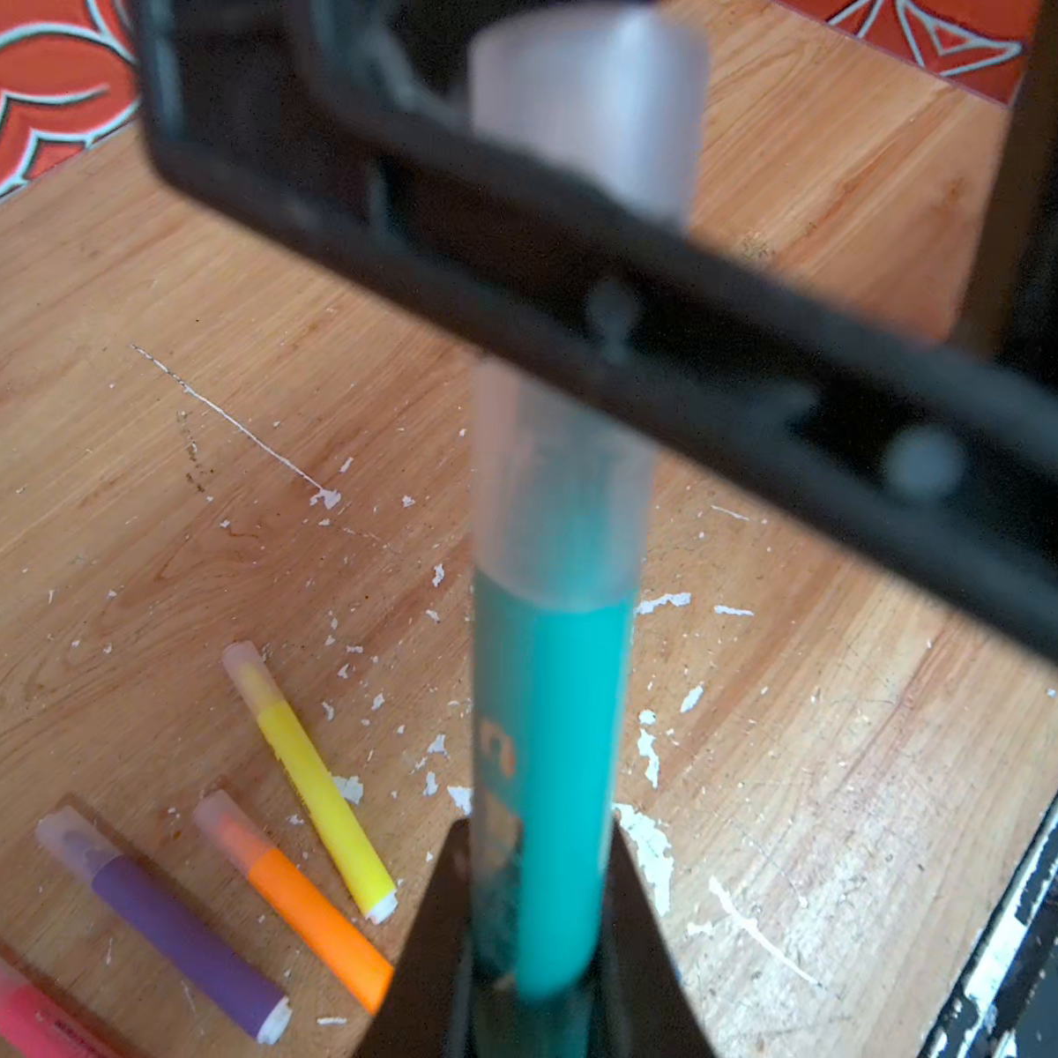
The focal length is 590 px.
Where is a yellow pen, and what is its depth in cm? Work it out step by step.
Position in the image: (368, 879)
Opposite edges: (231, 644), (389, 916)
Span in pixels = sqrt((389 - 231)^2 + (916 - 644)^2) = 315 px
True span: about 13.5 cm
Distance = focal length * true span / span in pixels = 590 * 13.5 / 315 = 25.3 cm
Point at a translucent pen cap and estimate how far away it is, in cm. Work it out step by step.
Position in the image: (79, 846)
Opposite edges: (46, 816), (103, 867)
Span in pixels = sqrt((103 - 46)^2 + (867 - 816)^2) = 76 px
True span: about 3.5 cm
Distance = focal length * true span / span in pixels = 590 * 3.5 / 76 = 27.2 cm
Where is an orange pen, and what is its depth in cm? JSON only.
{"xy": [309, 912], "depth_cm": 24.3}
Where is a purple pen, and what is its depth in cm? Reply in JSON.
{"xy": [256, 1004], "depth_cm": 23.0}
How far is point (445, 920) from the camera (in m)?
0.074
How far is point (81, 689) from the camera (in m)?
0.292
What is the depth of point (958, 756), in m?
0.267
